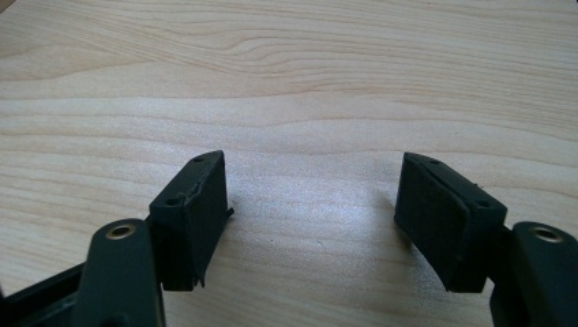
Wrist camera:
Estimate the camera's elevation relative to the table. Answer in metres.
It's 0.102 m up.
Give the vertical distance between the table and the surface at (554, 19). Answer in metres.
Its height is 0.000 m.
